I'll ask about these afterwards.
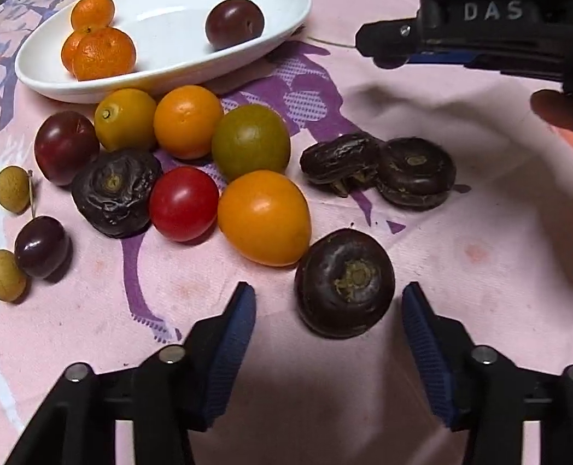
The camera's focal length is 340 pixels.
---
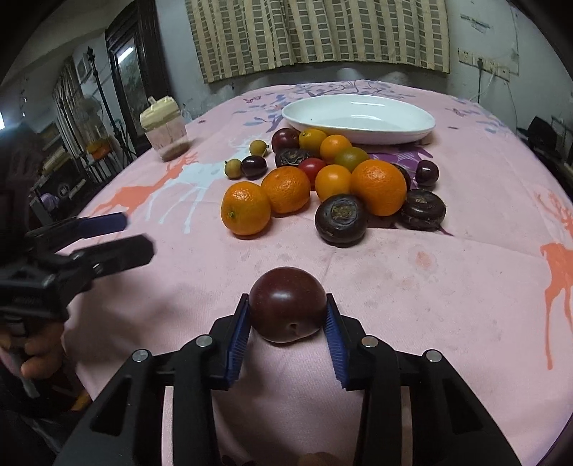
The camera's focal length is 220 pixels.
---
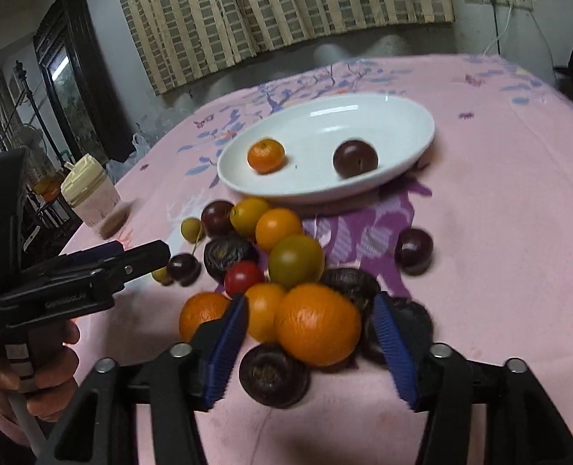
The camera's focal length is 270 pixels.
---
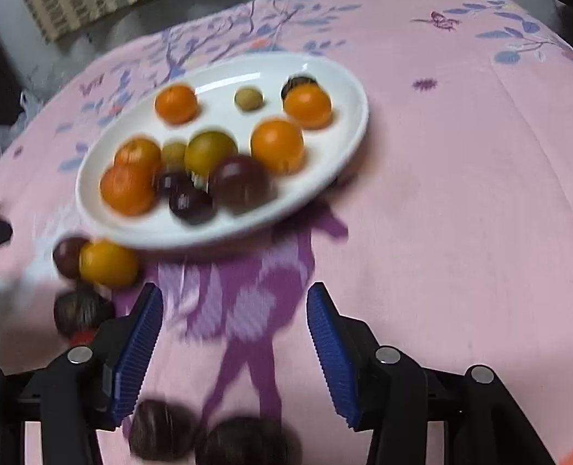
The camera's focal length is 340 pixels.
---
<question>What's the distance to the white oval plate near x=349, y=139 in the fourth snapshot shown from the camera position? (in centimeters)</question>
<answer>21.4</answer>
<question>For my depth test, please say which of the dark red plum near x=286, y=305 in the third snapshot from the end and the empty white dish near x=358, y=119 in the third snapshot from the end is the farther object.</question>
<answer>empty white dish</answer>
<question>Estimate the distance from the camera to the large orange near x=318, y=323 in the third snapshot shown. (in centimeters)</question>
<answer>12.2</answer>
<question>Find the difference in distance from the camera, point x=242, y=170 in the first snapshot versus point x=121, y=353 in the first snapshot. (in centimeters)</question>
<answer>2.3</answer>
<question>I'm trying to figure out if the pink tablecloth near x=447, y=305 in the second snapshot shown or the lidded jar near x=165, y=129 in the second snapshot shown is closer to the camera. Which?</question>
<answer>pink tablecloth</answer>
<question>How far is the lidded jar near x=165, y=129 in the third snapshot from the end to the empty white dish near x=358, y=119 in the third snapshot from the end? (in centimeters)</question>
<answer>35.3</answer>
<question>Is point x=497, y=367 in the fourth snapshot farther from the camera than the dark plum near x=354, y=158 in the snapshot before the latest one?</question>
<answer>Nope.</answer>
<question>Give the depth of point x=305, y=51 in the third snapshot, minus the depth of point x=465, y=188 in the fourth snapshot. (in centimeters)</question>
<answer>78.3</answer>
